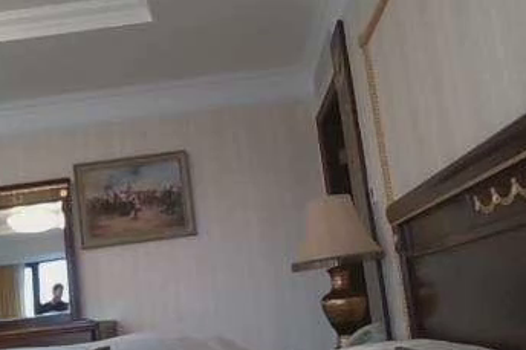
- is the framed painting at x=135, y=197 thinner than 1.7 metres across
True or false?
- True
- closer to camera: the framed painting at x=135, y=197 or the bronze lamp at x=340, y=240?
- The bronze lamp
